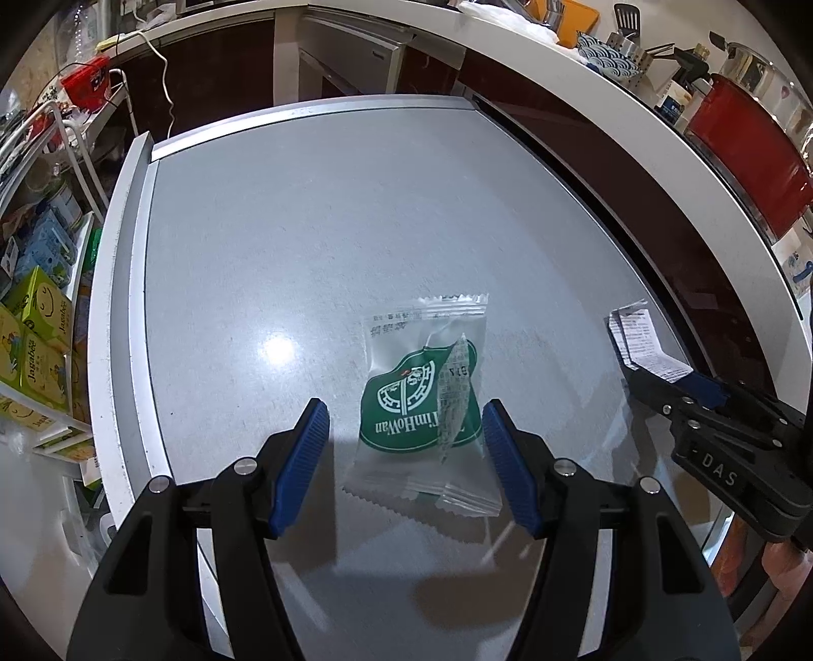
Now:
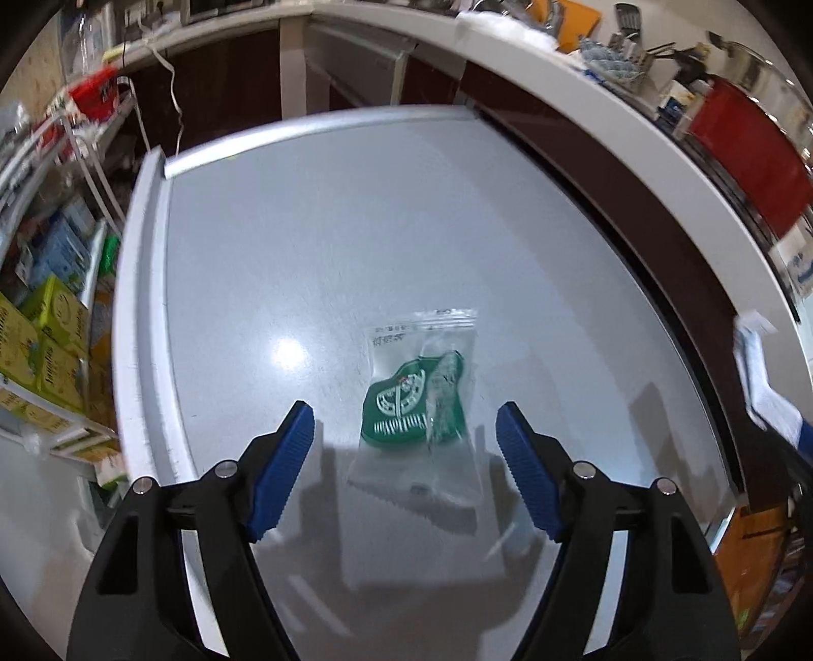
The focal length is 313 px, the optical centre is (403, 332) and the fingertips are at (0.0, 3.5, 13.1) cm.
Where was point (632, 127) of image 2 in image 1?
[639, 119]
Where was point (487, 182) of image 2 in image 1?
[487, 171]
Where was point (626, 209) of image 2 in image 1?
[630, 201]
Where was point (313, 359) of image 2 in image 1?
[303, 350]
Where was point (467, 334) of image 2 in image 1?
[477, 322]
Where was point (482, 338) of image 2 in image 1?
[490, 327]
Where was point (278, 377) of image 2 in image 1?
[264, 370]
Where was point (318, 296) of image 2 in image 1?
[308, 282]
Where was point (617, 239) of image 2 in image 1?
[619, 232]
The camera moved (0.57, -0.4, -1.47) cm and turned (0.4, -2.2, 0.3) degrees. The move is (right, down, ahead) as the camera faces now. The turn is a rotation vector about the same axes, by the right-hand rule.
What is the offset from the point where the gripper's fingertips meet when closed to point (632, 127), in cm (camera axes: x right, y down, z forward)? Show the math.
Same point in image 1: (639, 119)
Lens distortion: too large to triangulate
Estimated depth ≈ 14.8 cm
Right of the camera ≈ 17.3 cm
Down from the camera ≈ -15.4 cm
Offset = (right, down, depth) − fingertips = (17.3, -15.4, 14.8) − (0.0, 3.5, 13.1) = (17.3, -18.9, 1.7) cm
Between the fingers? no
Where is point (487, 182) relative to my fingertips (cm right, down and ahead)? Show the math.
Same point in image 1: (487, 171)
Lens distortion: too large to triangulate
Estimated depth ≈ 24.3 cm
Right of the camera ≈ 7.2 cm
Down from the camera ≈ -13.0 cm
Offset = (right, down, depth) − fingertips = (7.2, -13.0, 24.3) − (0.0, 3.5, 13.1) = (7.2, -16.5, 11.2) cm
Between the fingers? no
